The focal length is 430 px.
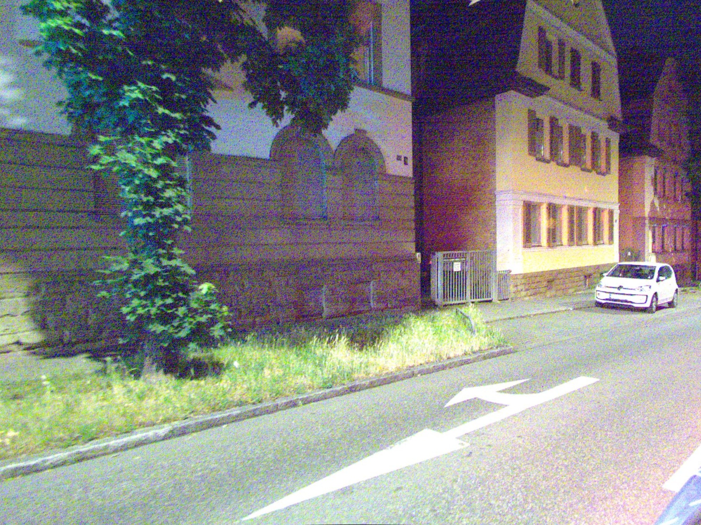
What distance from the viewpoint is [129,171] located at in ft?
14.5

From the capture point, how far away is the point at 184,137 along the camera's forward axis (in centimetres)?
468

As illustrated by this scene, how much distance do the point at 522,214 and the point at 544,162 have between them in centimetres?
229

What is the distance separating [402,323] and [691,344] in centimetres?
520

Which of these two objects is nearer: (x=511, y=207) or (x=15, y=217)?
(x=15, y=217)

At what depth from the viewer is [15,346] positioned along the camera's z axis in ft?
19.9

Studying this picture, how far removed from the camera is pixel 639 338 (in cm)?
845

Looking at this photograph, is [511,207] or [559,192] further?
[559,192]

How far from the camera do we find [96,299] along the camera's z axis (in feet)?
21.7

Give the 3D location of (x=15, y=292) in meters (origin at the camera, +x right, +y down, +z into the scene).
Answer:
(-4.56, 0.40, 6.02)

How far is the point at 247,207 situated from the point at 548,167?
11.9m

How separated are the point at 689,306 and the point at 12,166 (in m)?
17.9

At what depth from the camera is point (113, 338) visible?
682 centimetres

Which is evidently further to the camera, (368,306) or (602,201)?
(602,201)

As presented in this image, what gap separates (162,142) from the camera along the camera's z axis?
4.59m

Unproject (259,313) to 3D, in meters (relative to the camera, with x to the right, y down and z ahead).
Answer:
(-1.73, 0.92, 8.34)

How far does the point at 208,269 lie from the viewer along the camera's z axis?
7.70 meters

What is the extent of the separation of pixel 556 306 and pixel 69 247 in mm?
12092

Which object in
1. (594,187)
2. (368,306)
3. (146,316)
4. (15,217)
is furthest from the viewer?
(594,187)

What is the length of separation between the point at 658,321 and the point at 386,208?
24.0 feet

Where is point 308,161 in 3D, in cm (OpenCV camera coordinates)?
(-90, -208, 927)

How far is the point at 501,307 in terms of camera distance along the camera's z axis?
12196 millimetres

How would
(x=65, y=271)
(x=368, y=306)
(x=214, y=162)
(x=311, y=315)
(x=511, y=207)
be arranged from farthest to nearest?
(x=511, y=207) → (x=368, y=306) → (x=311, y=315) → (x=214, y=162) → (x=65, y=271)
